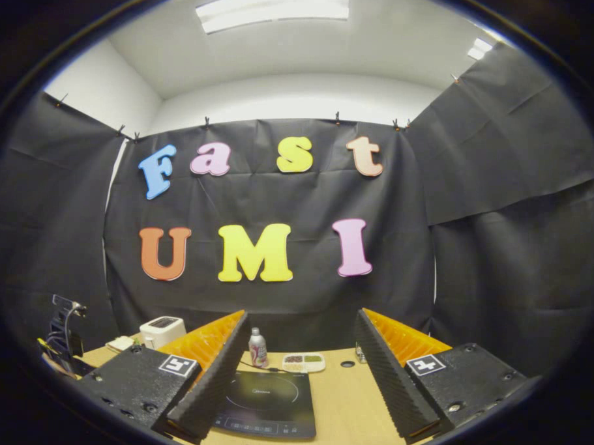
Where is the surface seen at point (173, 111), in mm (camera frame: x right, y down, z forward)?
(-1837, -1895, 2302)

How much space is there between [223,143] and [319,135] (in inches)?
24.39

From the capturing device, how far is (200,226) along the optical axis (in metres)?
1.03

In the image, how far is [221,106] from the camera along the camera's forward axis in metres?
2.21

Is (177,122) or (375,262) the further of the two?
(177,122)

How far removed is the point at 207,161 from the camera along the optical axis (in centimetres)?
115.6

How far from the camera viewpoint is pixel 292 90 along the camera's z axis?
2235 mm

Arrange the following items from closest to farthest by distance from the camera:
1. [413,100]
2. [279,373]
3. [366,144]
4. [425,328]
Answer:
[279,373] → [425,328] → [366,144] → [413,100]

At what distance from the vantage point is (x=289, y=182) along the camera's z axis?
1137 millimetres

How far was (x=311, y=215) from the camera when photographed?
3.516 ft

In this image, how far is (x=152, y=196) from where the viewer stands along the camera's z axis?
41.73 inches

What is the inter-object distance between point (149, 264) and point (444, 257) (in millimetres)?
1550

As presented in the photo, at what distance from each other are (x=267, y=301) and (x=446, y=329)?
3.046 ft

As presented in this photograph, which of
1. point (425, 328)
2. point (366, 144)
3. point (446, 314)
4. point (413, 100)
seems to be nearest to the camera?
point (446, 314)

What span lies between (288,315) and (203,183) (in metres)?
0.92

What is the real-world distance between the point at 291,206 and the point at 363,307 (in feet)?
2.25

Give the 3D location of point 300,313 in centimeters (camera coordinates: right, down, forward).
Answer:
(1.4, 48.4, 91.4)

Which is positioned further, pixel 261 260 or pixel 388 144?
pixel 388 144

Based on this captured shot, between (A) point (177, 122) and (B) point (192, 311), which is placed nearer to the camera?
(B) point (192, 311)

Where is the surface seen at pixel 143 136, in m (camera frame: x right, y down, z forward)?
(-1.272, -0.831, 1.257)

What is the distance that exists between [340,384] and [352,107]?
8.930ft

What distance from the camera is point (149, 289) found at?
0.89 metres

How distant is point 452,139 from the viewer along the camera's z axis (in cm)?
78.9
